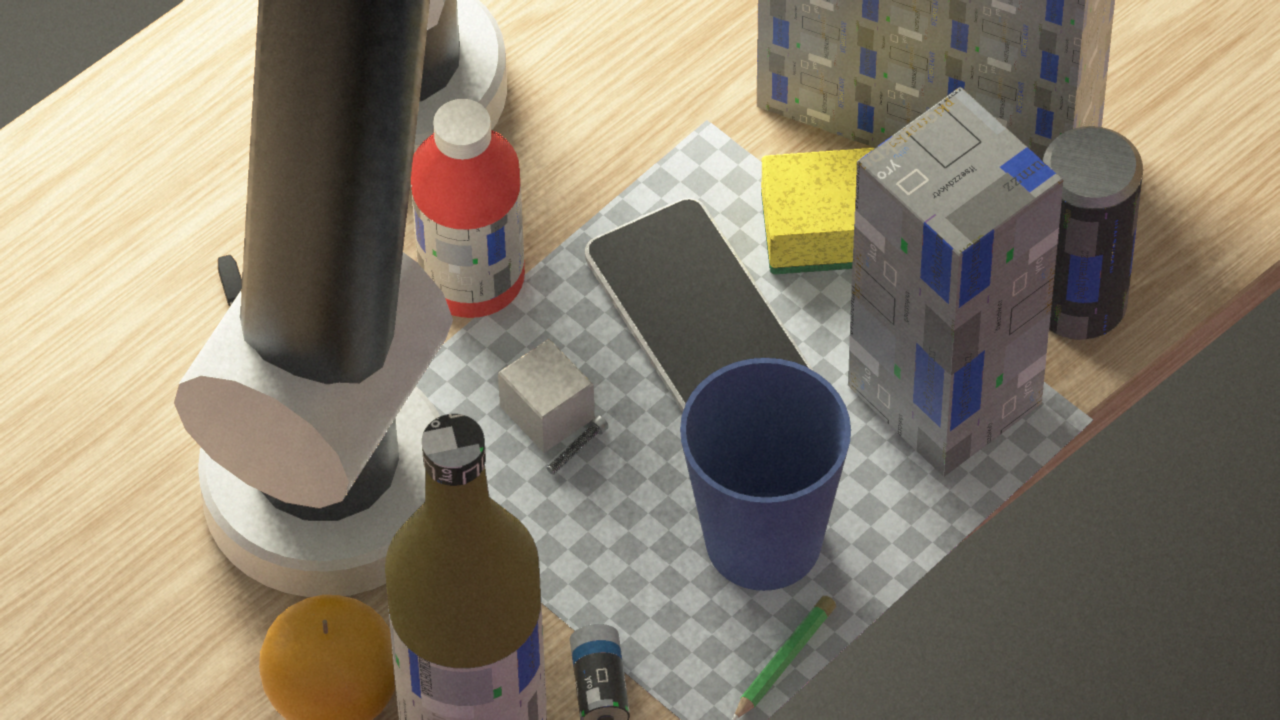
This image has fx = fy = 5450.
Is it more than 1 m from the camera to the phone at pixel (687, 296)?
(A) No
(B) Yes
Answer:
(B)
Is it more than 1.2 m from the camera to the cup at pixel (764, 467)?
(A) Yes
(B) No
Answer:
(A)
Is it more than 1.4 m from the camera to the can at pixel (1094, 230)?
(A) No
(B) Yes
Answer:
(B)
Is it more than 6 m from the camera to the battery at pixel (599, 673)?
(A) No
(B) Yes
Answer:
(A)
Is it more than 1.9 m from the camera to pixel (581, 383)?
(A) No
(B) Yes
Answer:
(B)
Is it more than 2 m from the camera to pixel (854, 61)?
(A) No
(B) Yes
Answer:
(B)
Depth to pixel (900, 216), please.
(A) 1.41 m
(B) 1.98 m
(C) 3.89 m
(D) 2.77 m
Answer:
(D)
